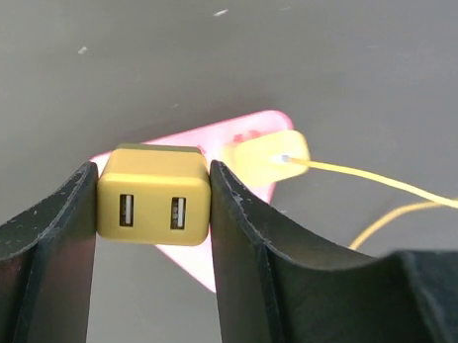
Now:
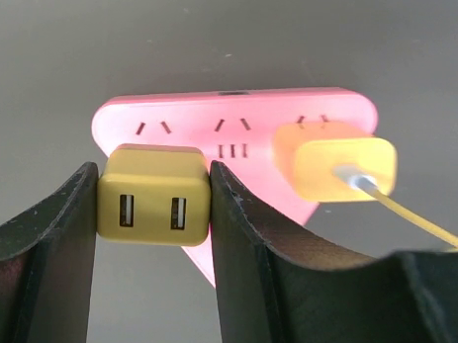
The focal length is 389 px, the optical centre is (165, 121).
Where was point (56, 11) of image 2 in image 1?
[38, 98]
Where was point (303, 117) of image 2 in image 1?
[239, 135]
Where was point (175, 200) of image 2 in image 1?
moved
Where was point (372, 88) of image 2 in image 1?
[285, 107]
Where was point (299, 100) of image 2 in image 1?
[234, 123]
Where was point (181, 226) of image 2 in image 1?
moved
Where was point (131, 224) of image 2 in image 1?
moved
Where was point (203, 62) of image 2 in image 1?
[158, 114]
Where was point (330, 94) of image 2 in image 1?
[255, 114]
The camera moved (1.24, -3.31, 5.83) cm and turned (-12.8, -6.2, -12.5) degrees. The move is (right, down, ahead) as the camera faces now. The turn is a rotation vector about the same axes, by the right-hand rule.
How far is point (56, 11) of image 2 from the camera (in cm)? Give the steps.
Match in image 1: (38, 98)
Lens distortion: small
Without the rotation = (38, 98) rotated by (12.8, 6.2, 12.5) degrees = (96, -13)
Disparity in x = 96 − 56 = 40 px
Pixels from centre = 96 − 165 = -69 px
Depth = (focal length × move right − pixels from centre × move ahead) ÷ disparity = (389 × 1.24 − (-69) × 5.83) ÷ 40 = (482.36 − (-402.27)) ÷ 40 = 884.63 ÷ 40 = 22.1 cm
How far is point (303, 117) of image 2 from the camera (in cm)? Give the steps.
Match in image 1: (239, 135)
Lens distortion: small
Without the rotation = (239, 135) rotated by (12.8, 6.2, 12.5) degrees = (289, 68)
Disparity in y = 68 − 117 = -49 px
Pixels from centre = 68 − 121 = -53 px
Depth = (focal length × move down − pixels from centre × move ahead) ÷ disparity = (389 × (-3.31) − (-53) × 5.83) ÷ (-49) = (-1287.59 − (-308.99)) ÷ (-49) = -978.6 ÷ (-49) = 20.0 cm
